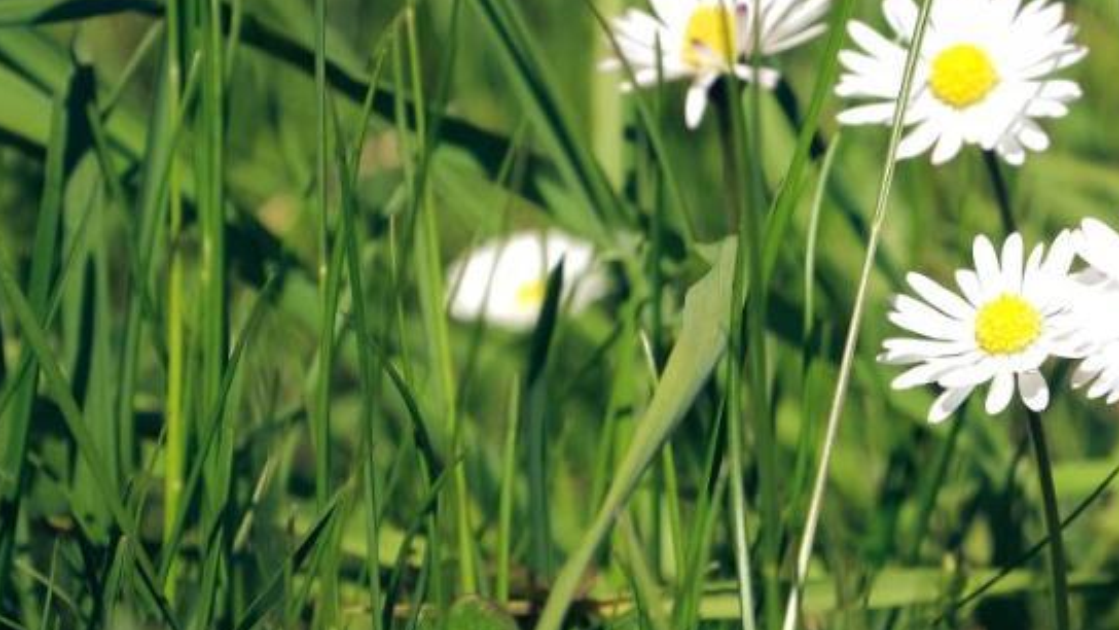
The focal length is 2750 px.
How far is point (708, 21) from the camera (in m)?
0.263
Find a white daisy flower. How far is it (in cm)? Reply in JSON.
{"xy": [963, 68], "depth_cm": 23.9}
